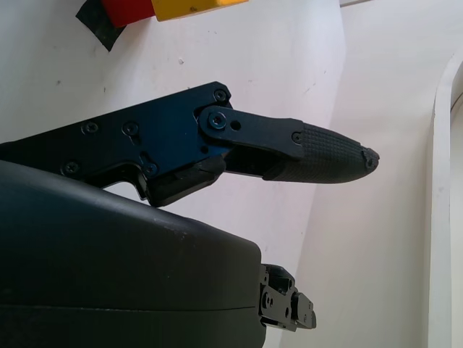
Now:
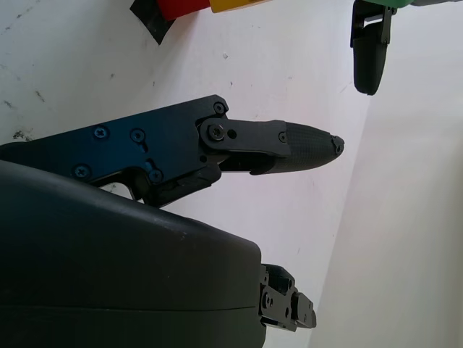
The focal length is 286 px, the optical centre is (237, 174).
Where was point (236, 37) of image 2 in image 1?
[191, 43]
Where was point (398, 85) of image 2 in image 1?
[362, 87]
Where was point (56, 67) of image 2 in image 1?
out of view
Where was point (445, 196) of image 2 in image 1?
[406, 191]
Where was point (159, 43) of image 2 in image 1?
[109, 50]
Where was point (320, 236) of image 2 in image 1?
[289, 234]
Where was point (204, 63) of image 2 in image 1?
[158, 69]
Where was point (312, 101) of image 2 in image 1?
[275, 103]
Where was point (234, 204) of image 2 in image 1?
[195, 206]
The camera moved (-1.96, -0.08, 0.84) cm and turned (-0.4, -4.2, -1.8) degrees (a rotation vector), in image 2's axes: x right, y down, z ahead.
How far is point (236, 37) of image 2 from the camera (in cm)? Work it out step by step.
In image 1: (191, 43)
Lens distortion: small
Corrected for the turn = (191, 43) rotated by (0.4, 4.2, 1.8) degrees = (216, 41)
Shift in x = 216 - 236 = -20 px
Pixels from centre = 216 - 237 = -21 px
Depth = (focal length * move right - pixels from centre * move ahead) / shift = (286 * (-1.96) - (-21) * 0.84) / (-20) = (-560.56 - (-17.64)) / (-20) = -542.92 / (-20) = 27.1 cm
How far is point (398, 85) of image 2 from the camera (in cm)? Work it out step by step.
In image 1: (362, 87)
Lens distortion: small
Corrected for the turn = (362, 87) rotated by (0.4, 4.2, 1.8) degrees = (391, 86)
Shift in x = 391 - 398 = -7 px, too small to triangulate
Depth: about 84.1 cm
